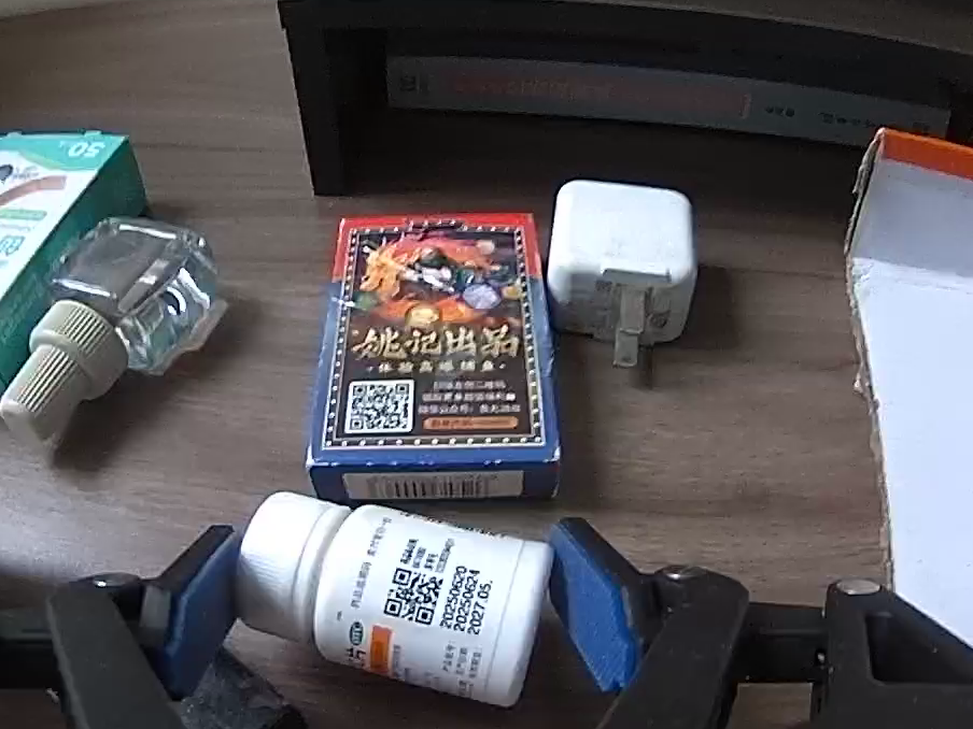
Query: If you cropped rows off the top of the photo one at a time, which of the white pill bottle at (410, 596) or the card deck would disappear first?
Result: The card deck
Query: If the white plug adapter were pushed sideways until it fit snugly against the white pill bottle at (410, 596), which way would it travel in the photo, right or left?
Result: Left
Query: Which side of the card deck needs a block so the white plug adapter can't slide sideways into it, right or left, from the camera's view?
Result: Right
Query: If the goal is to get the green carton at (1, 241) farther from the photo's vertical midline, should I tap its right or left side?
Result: Right
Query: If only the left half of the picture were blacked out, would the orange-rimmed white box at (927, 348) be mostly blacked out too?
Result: No
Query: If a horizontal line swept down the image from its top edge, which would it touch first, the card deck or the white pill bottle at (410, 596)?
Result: The card deck
